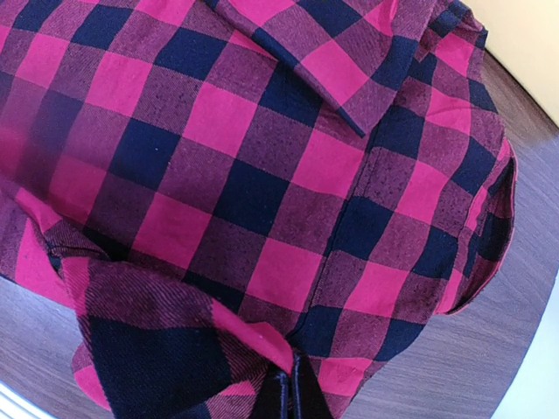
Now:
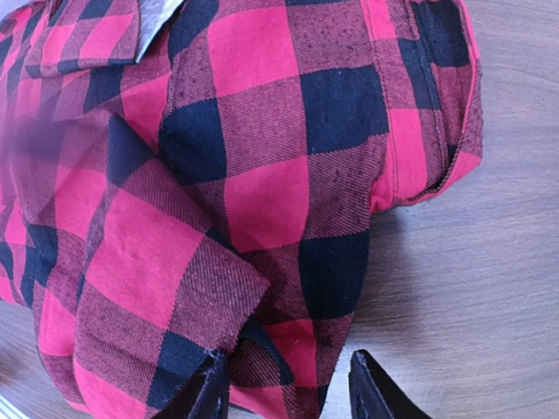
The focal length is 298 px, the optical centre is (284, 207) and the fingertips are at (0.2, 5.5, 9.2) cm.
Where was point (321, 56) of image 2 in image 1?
[442, 218]
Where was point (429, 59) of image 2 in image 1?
[477, 248]
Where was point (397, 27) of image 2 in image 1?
[477, 225]
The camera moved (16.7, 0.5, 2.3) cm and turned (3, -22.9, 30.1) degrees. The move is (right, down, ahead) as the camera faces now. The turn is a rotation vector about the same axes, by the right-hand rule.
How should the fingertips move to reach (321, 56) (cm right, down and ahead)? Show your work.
Match in image 1: (442, 218)
Lens distortion: too large to triangulate
Depth by eye: about 12.5 cm
Right of the camera: about 1.7 cm
Down from the camera: about -7.0 cm
From the fingertips = (right, down, depth) - fingertips = (1.7, -7.0, 12.5) - (0.2, 5.5, 9.2) = (1.5, -12.5, 3.3) cm
If I closed now, would that point be between the fingertips? no
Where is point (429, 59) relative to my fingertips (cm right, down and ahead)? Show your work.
Match in image 1: (477, 248)
Lens distortion: too large to triangulate
Depth by eye: about 11.4 cm
Right of the camera: about 6.6 cm
Down from the camera: about -6.8 cm
From the fingertips = (right, down, depth) - fingertips = (6.6, -6.8, 11.4) - (0.2, 5.5, 9.2) = (6.4, -12.3, 2.2) cm
If I closed now, would that point be between the fingertips? no
